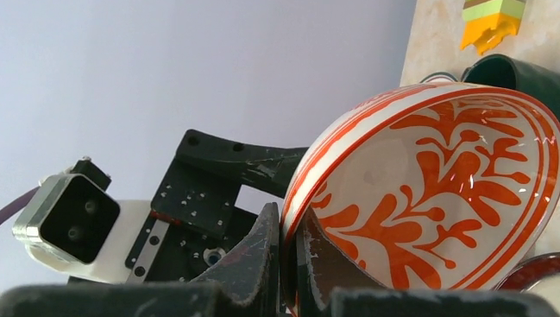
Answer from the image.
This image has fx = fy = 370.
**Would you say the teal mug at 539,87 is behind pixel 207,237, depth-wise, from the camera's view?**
Yes

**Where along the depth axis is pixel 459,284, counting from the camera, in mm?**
166 mm from the camera.

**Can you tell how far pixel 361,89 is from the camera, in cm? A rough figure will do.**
Estimated at 77 cm.

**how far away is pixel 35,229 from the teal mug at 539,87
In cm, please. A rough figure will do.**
My estimate is 38 cm.

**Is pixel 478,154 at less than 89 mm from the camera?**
No

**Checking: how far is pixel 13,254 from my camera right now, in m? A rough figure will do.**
The camera is 0.69 m from pixel 13,254.

